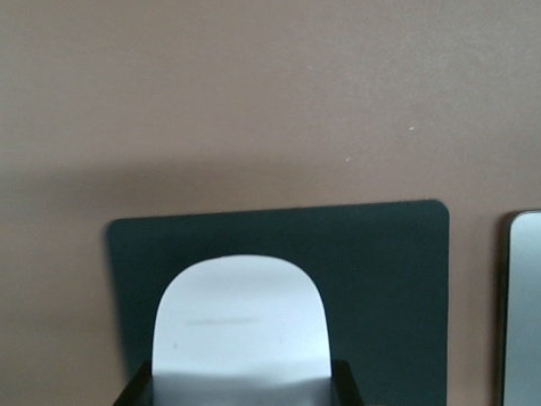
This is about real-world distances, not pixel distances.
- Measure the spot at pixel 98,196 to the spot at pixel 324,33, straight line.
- It comes to 161 millimetres.
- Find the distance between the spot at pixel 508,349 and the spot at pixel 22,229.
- ~313 millimetres
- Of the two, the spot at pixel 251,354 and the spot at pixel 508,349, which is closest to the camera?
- The spot at pixel 251,354, I think.
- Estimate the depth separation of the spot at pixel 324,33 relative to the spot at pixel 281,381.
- 105 millimetres, approximately.
